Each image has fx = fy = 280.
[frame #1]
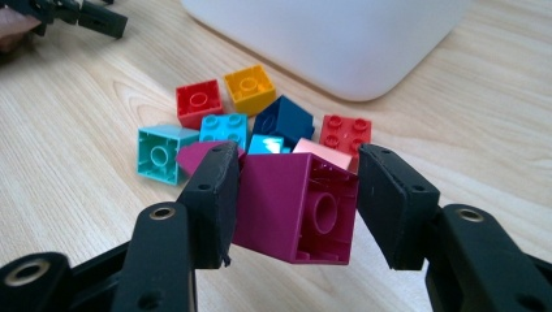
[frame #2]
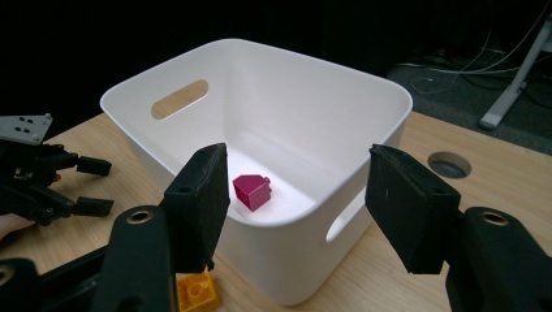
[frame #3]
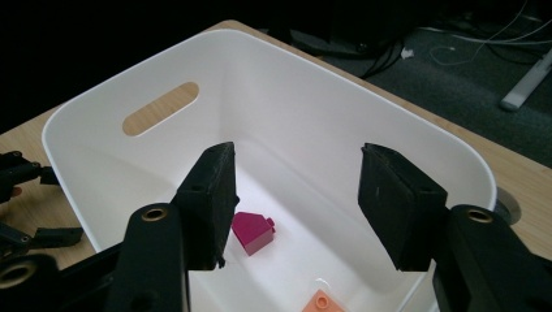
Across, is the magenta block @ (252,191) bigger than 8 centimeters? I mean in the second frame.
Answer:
No.
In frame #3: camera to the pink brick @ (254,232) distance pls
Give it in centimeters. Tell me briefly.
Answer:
It's roughly 25.7 centimeters from the lens.
